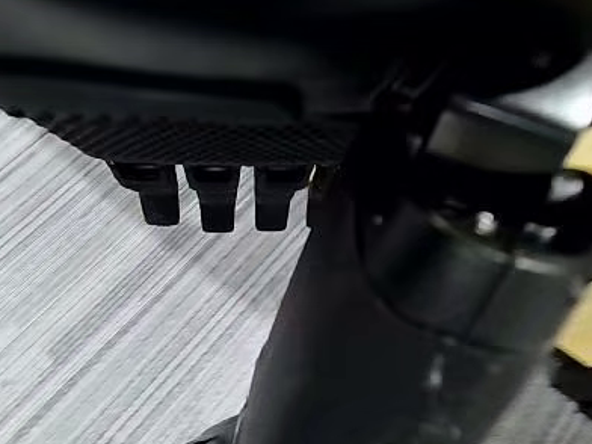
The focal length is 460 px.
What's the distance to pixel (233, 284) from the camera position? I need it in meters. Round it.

0.65 meters

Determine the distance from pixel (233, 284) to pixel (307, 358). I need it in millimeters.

601 millimeters

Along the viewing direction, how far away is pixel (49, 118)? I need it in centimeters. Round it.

6 centimeters

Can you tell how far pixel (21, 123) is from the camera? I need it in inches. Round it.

30 inches

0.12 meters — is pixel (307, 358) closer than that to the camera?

Yes

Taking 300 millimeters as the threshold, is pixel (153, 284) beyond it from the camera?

Yes

